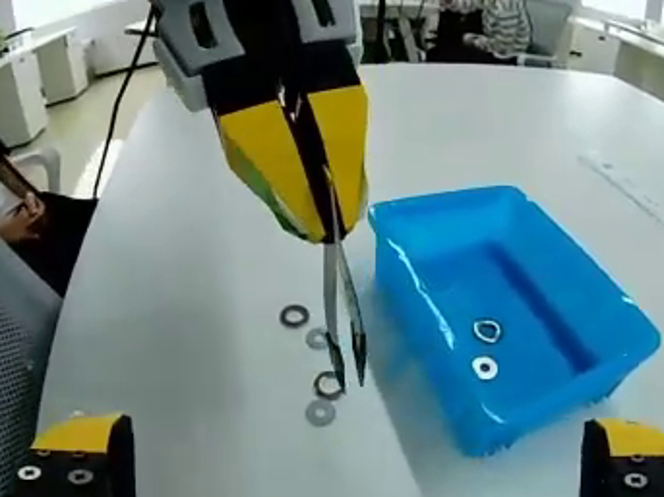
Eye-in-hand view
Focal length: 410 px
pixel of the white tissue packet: not in view
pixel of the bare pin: not found
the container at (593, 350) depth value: 8.5 in
